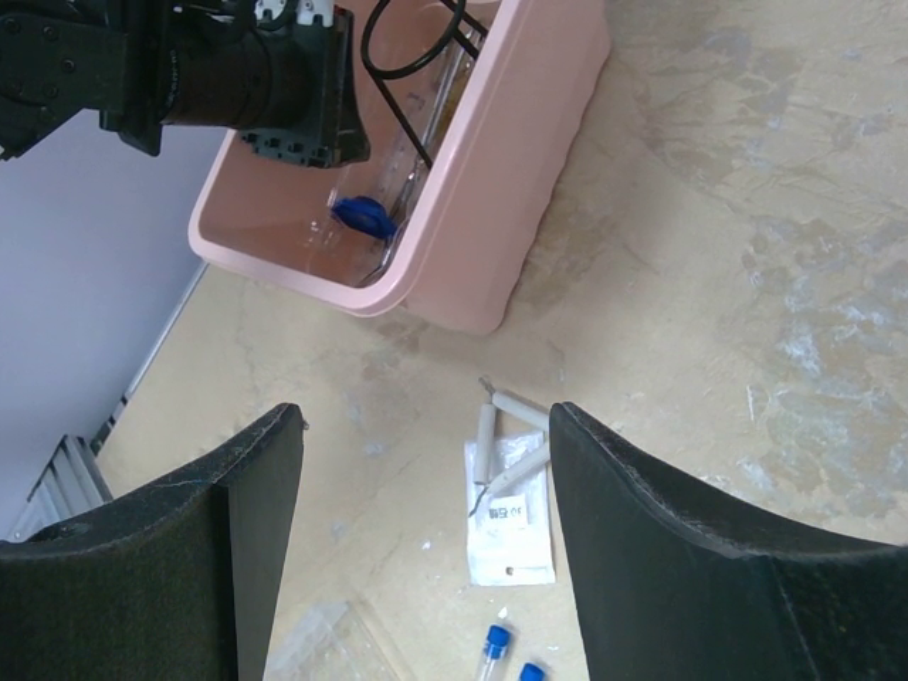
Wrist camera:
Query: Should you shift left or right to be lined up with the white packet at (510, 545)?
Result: Right, judging by the image.
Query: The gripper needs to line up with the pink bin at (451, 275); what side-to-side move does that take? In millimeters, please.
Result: Just about 14 millimeters to the right.
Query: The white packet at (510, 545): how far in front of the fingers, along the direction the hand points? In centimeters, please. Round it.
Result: 7 centimeters.
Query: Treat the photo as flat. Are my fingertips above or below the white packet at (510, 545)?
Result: The fingertips appear above the white packet at (510, 545) in the photo.
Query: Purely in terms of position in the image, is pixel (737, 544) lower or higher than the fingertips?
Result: Pixel (737, 544) is lower in the image.
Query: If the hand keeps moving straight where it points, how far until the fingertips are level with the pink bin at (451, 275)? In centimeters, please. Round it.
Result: 18 centimeters.
